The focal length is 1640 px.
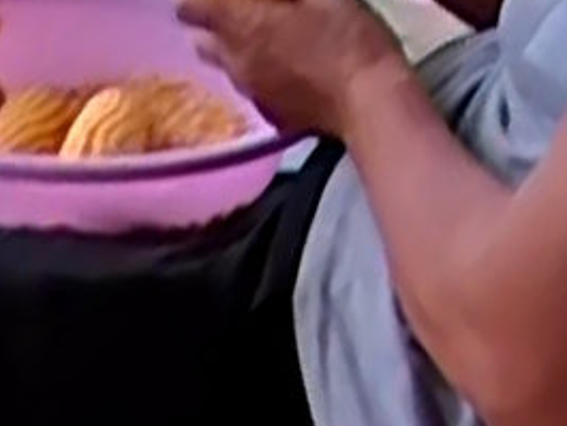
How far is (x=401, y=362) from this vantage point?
0.73m

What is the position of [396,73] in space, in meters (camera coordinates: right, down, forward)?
(0.053, -0.065, 0.774)

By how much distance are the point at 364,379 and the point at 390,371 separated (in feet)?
0.05

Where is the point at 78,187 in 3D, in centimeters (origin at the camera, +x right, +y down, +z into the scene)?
(-11.7, -1.5, 93.5)

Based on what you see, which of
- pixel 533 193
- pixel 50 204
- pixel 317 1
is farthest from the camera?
pixel 50 204

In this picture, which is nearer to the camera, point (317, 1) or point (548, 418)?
point (548, 418)

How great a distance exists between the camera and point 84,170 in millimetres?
917

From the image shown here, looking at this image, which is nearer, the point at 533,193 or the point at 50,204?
the point at 533,193

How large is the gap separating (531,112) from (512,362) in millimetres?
172

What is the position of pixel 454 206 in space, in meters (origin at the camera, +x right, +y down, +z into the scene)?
(0.068, -0.002, 0.658)

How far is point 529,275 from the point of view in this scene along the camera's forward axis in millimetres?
598

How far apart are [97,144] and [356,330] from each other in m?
0.24

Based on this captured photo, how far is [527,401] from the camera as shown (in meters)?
0.61

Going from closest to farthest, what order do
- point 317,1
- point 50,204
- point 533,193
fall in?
1. point 533,193
2. point 317,1
3. point 50,204

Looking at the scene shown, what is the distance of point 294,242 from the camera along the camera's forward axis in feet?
2.58

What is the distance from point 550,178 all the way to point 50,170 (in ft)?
1.33

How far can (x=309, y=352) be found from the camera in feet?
2.50

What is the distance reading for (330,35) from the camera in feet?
2.68

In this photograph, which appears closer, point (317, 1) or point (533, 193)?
point (533, 193)

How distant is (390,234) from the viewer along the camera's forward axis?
72.5 cm

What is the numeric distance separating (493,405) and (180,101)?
0.56m

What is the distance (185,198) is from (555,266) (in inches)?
15.63

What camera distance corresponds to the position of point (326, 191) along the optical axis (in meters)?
0.80
